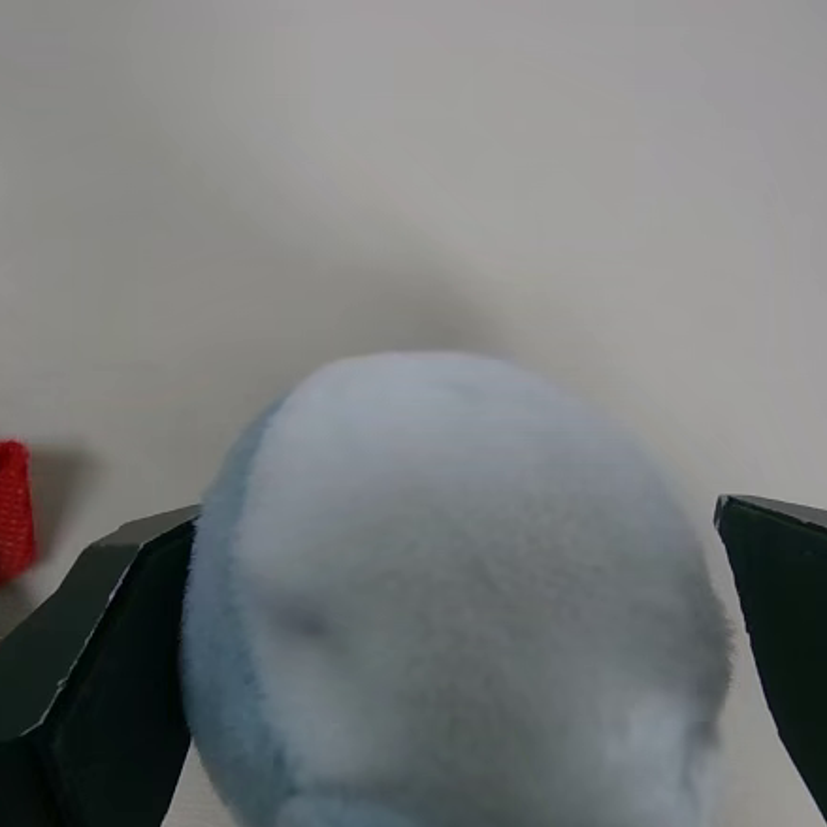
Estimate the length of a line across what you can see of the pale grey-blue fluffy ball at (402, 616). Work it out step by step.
Actual span ≈ 5.9 cm
Edge pixels: (186, 582), (729, 669)
Apparent span = √((729 - 186)² + (669 - 582)²) = 550 px
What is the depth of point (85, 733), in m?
0.062
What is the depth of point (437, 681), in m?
0.070
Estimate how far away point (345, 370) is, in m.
0.088
